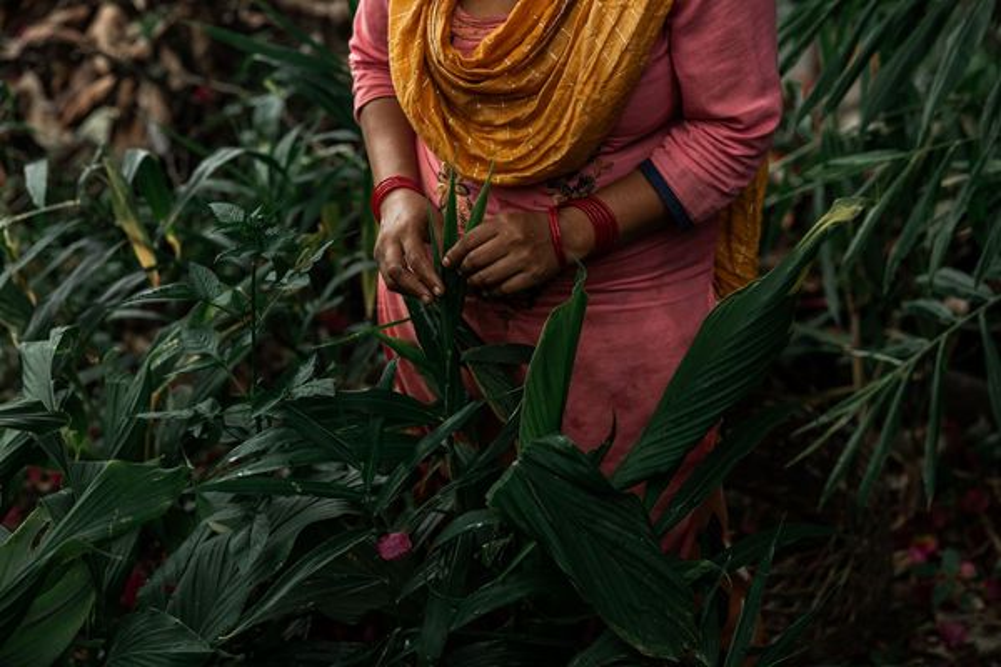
What's the range from the camera to the red bangle stack near [599, 222]? Reply in plain English. -> It's 2.29 metres away.
I'm curious how long the large green leaf near [726, 357] is. Reply in plain English. -> 0.36 metres end to end.
Camera-to-large green leaf near [726, 357] range? Reply in plain English. -> Estimated at 2.16 metres.
Roughly how long would you say the red bangle near [556, 237] is? Reply in plain English. -> It measures roughly 0.06 metres.
Estimate how far from the lens the red bangle near [556, 237] is. Reply in plain English. -> Roughly 2.29 metres from the viewpoint.
how long is the red bangle stack near [599, 222]
Reply in plain English. -> Around 0.06 metres, longest side.
